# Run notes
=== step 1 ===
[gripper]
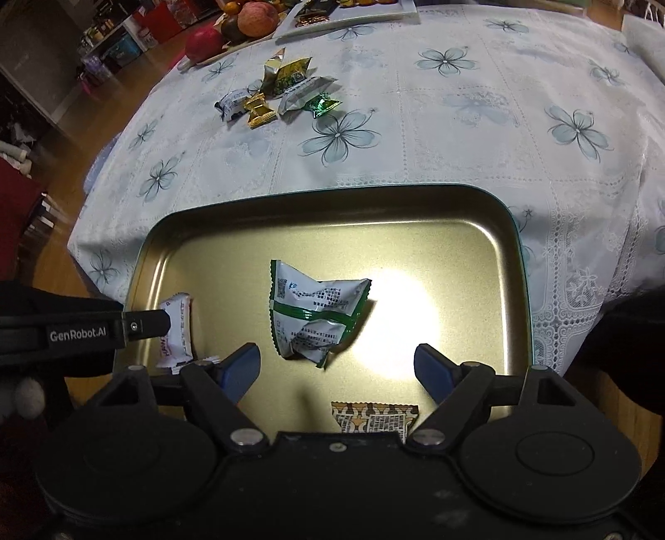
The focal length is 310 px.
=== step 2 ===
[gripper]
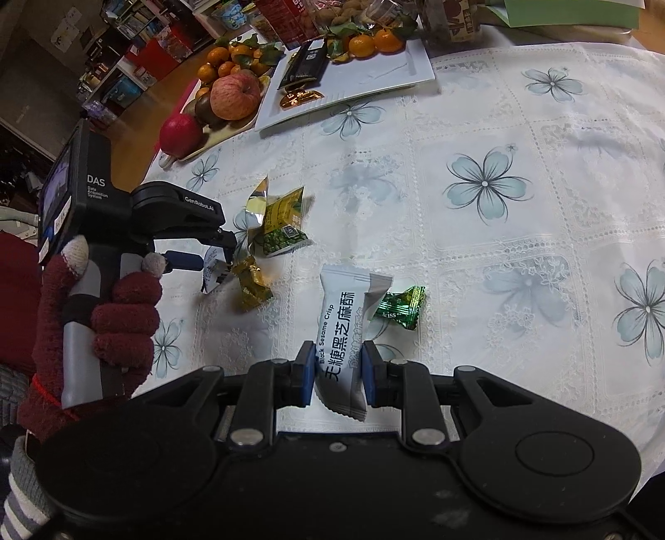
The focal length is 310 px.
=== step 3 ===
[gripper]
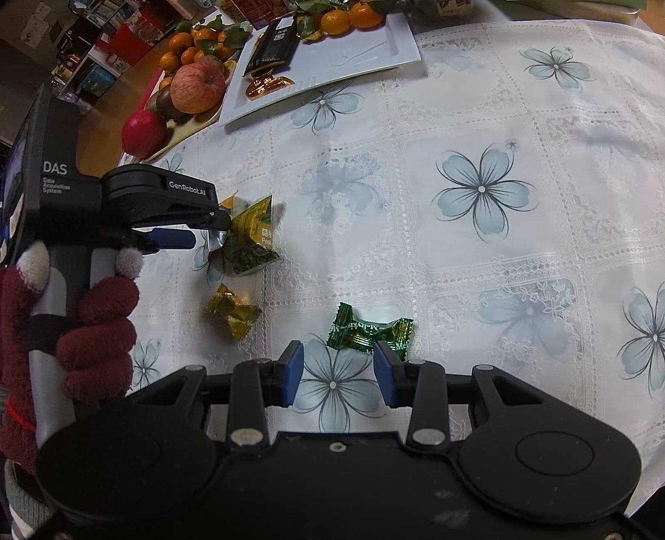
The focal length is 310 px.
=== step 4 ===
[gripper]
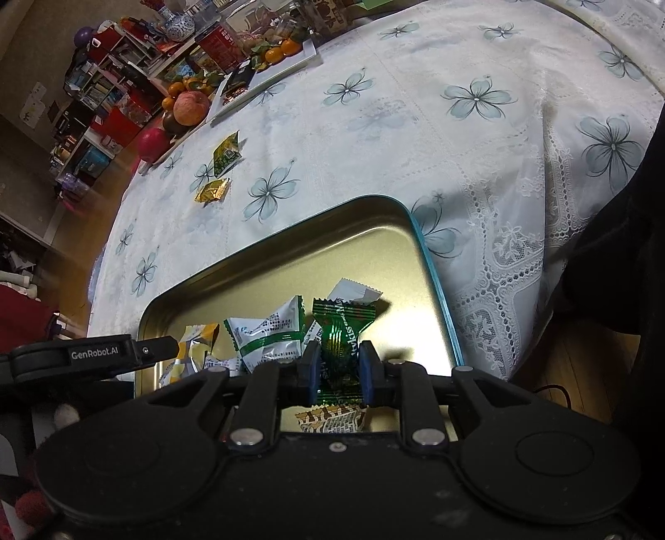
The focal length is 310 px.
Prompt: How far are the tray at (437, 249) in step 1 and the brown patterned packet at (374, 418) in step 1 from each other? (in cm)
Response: 12.0

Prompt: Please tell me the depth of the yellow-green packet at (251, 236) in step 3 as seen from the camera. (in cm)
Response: 24.8

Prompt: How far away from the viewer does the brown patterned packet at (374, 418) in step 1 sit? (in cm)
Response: 16.6

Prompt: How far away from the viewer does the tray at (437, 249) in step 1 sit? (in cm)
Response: 20.9

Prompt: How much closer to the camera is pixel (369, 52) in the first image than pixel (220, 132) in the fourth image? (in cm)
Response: 14.2

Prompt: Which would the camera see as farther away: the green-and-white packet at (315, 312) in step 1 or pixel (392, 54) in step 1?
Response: pixel (392, 54) in step 1

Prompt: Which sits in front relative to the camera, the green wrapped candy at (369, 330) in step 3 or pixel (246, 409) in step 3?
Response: pixel (246, 409) in step 3

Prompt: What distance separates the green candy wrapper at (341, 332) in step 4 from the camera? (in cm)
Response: 14.5

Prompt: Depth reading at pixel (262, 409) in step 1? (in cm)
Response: 19.7

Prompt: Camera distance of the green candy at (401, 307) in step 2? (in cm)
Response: 22.5

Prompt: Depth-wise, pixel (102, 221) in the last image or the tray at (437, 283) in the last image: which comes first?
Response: tray at (437, 283) in the last image

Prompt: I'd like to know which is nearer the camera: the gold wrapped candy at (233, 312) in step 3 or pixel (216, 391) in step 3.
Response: pixel (216, 391) in step 3

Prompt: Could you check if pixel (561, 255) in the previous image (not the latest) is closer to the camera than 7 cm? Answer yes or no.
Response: no

